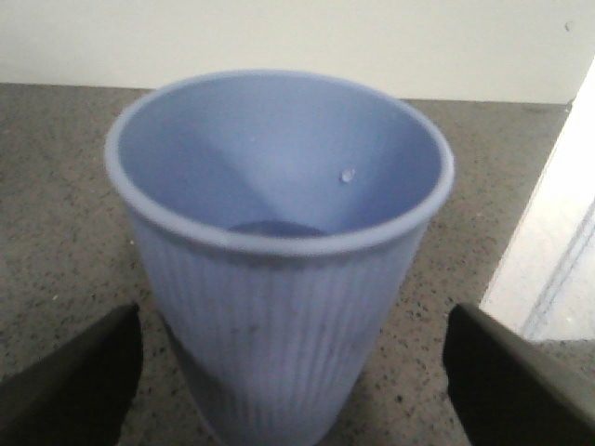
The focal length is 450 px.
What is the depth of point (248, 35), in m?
0.36
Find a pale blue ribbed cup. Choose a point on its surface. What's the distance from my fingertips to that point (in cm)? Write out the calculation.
Where the fingertips would meet: at (303, 336), depth ≈ 11.7 cm
Pale blue ribbed cup: at (284, 192), depth ≈ 16.2 cm
Ahead = object depth − fingertip depth = 16.2 − 11.7 = 4.5 cm
Right of the fingertips ≈ -0.7 cm
Down from the fingertips ≈ -3.9 cm
Distance = √(ahead² + right² + down²) = √(4.5² + (-0.7)² + (-3.9)²) = 6.0 cm
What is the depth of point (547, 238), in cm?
26.6
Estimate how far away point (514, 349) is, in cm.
9.0
